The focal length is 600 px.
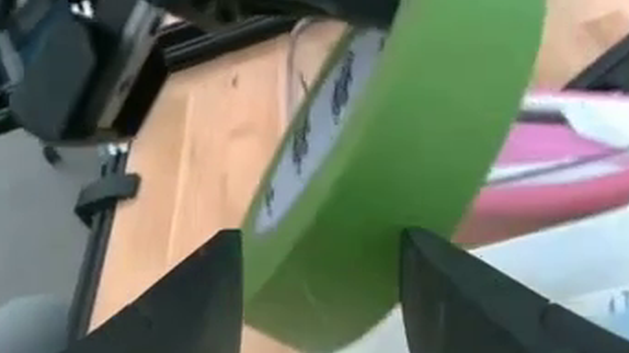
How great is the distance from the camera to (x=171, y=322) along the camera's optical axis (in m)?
0.07

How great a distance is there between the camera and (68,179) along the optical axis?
2100mm

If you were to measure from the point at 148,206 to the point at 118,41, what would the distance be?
32.6 centimetres

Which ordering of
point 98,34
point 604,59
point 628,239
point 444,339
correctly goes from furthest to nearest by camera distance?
point 604,59, point 628,239, point 98,34, point 444,339

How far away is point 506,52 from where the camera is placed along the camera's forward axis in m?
0.11

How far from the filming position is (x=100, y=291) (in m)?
0.43

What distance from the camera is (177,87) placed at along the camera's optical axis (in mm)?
590

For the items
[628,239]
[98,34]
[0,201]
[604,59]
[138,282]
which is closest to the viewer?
[98,34]

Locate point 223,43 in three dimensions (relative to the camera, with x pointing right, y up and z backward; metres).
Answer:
(-0.094, 0.137, -0.598)

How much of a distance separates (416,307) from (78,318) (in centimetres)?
38.1

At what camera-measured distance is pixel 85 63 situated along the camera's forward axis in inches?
6.12

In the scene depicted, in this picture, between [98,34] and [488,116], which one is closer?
[488,116]

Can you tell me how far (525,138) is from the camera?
32.7cm

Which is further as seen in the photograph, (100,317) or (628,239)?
(100,317)

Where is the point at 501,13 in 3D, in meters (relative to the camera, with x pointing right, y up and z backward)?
(0.035, 0.031, -0.114)

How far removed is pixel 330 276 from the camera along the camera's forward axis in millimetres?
118

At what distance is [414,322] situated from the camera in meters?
0.10

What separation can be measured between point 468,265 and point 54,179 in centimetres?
227.0

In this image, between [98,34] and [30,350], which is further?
[30,350]

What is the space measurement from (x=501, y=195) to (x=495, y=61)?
8.84 inches

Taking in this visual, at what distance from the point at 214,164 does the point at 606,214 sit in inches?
11.81

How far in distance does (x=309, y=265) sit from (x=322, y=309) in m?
0.01

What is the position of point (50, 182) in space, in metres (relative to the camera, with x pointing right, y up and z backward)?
(-0.974, -0.024, -2.118)
